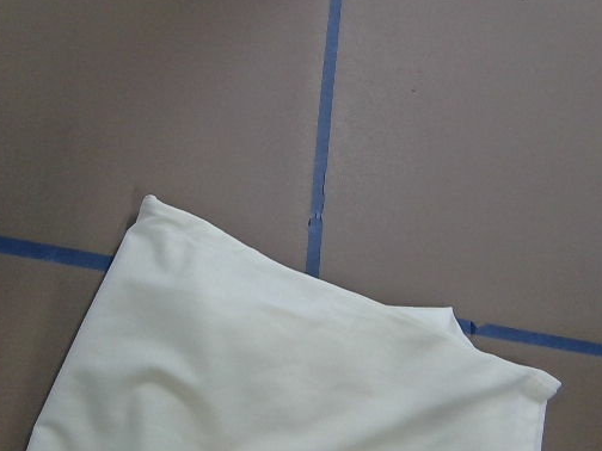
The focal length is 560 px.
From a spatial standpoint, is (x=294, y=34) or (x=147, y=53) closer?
(x=147, y=53)

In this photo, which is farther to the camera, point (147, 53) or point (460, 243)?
point (460, 243)

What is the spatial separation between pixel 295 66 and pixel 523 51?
8.95 inches

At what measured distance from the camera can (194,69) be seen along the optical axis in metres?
0.405

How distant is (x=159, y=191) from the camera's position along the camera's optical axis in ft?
1.210

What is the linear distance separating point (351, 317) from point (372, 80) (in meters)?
0.198

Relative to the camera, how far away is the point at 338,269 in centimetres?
39.1

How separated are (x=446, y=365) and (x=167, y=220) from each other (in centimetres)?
21.3

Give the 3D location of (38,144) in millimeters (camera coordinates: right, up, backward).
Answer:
(-169, 52, -354)

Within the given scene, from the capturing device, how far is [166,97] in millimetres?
392

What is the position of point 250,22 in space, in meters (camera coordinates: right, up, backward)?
(-0.040, 0.159, -0.433)

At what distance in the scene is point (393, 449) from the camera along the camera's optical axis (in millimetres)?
360

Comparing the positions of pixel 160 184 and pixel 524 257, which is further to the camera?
pixel 524 257

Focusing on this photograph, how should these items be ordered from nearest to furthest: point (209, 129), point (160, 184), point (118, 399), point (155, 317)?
point (118, 399) < point (155, 317) < point (160, 184) < point (209, 129)

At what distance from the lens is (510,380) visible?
1.307 feet

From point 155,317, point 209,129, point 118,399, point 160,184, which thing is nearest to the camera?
point 118,399

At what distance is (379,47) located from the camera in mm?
466

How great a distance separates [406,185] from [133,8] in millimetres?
243

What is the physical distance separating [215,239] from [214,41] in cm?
15.7

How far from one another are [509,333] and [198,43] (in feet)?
1.046

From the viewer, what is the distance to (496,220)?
0.450m

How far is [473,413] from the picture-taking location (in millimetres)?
386

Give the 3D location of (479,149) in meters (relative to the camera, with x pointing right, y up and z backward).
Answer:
(0.149, 0.063, -0.466)
